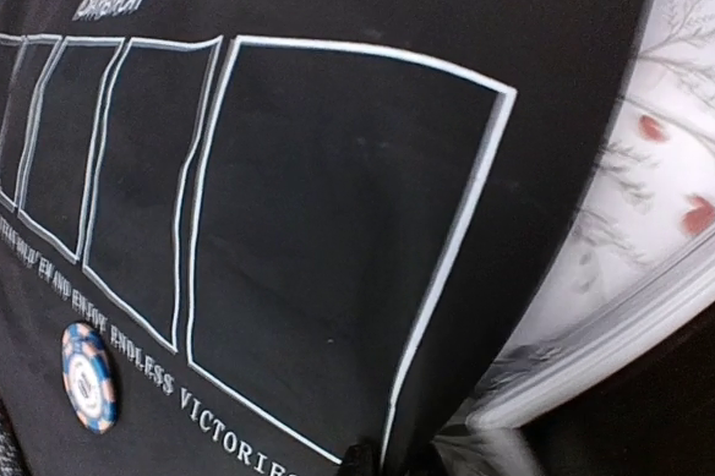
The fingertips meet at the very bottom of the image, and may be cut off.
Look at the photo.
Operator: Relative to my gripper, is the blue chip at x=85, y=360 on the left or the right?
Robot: Left.
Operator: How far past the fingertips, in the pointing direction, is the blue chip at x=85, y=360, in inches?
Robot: Around 1.7 in.
